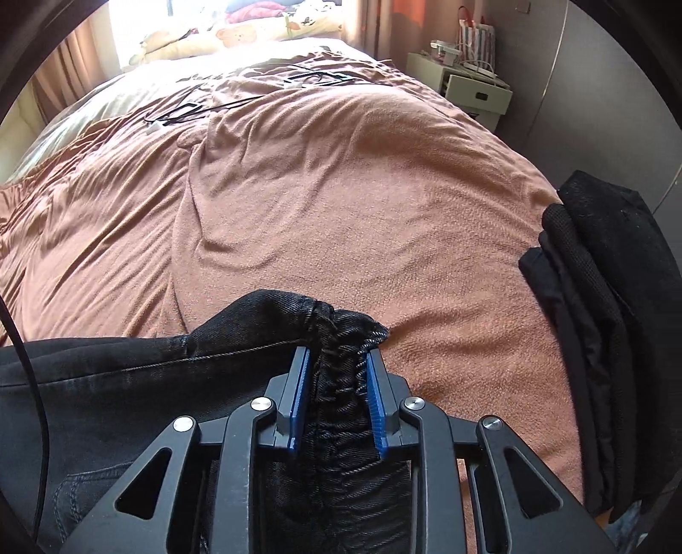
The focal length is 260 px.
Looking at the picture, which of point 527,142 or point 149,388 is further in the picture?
point 527,142

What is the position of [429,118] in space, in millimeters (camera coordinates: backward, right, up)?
(-234, 98, 182)

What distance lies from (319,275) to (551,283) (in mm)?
172

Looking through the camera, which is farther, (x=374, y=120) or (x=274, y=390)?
(x=374, y=120)

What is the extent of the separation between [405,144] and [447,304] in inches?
6.22

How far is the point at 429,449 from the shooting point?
60 millimetres

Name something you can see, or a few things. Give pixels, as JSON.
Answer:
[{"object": "rumpled brown fleece blanket", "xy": [341, 192]}]

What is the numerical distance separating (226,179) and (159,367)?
0.535ft

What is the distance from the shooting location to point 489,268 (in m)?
0.167

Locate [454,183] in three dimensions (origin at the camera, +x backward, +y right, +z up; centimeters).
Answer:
(-20.4, 10.0, 9.0)

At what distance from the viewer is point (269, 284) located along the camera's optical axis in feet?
0.538

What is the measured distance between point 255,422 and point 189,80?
0.917m

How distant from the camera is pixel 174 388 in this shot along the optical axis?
0.131m

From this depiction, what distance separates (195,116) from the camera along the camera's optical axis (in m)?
0.345

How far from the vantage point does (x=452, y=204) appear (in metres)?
0.194

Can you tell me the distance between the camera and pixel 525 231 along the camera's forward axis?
0.185 metres

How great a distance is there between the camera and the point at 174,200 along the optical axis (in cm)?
20.5

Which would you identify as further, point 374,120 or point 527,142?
point 527,142
